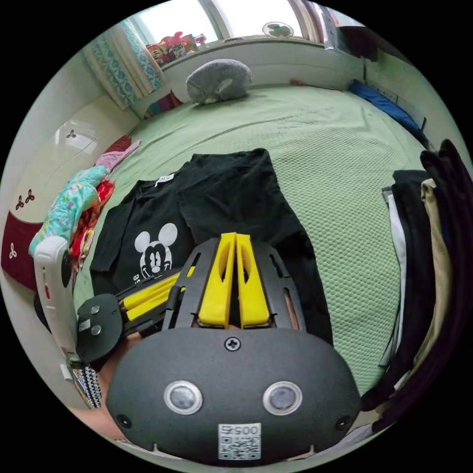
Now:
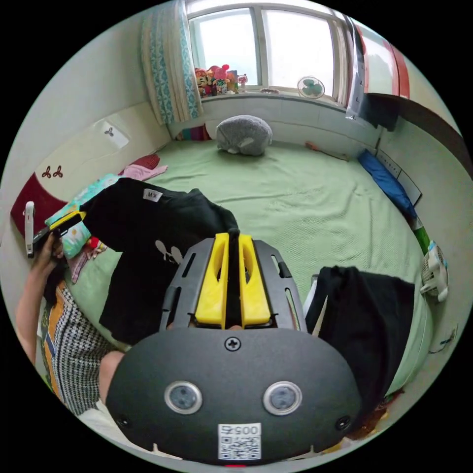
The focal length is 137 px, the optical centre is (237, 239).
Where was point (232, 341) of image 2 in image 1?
on the gripper
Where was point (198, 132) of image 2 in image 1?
[167, 101]
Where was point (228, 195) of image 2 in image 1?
[222, 129]
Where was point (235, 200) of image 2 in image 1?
[233, 129]
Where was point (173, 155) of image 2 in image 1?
[145, 130]
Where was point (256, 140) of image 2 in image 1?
[236, 79]
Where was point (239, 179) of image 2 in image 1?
[229, 115]
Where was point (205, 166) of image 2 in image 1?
[183, 121]
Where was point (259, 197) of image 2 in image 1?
[263, 121]
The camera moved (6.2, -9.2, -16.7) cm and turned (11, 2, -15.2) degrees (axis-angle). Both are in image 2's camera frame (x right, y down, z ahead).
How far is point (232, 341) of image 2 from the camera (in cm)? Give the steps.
Same point in image 1: it moves with the camera, so can't triangulate
Depth ≈ 4.7 cm
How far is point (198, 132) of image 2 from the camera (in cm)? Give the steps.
Same point in image 1: (167, 101)
Lens distortion: too large to triangulate
Depth ≈ 112.4 cm
